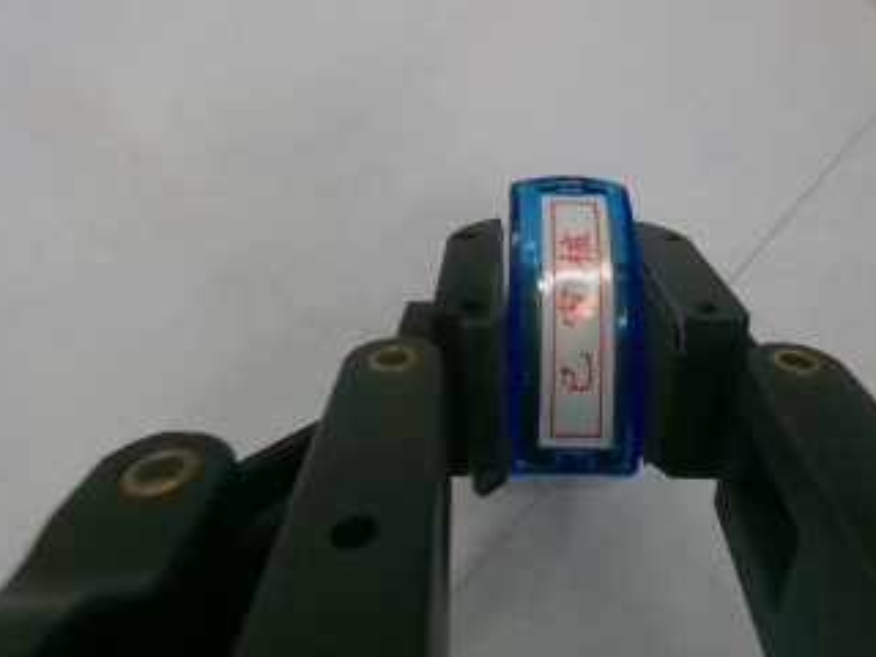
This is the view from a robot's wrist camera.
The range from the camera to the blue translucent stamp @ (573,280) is 10.0cm.
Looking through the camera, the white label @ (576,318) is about 10.0cm away.
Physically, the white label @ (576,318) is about 4.5cm in length.
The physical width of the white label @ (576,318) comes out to 1.1cm.
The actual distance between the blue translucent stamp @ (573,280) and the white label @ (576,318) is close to 0.7cm.
